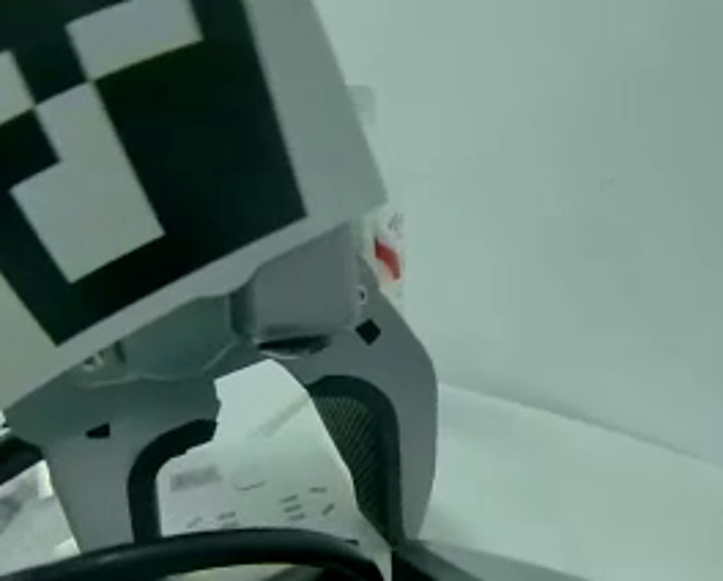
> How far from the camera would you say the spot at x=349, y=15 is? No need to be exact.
16 in
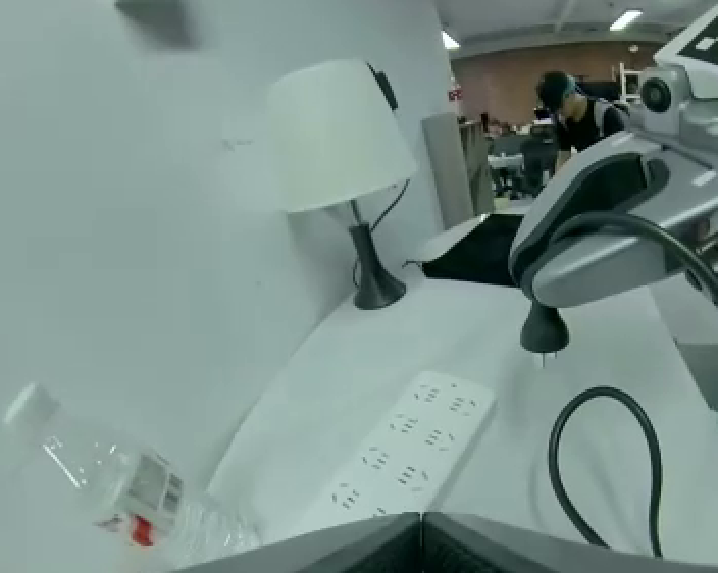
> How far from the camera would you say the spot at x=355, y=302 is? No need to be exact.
22 in
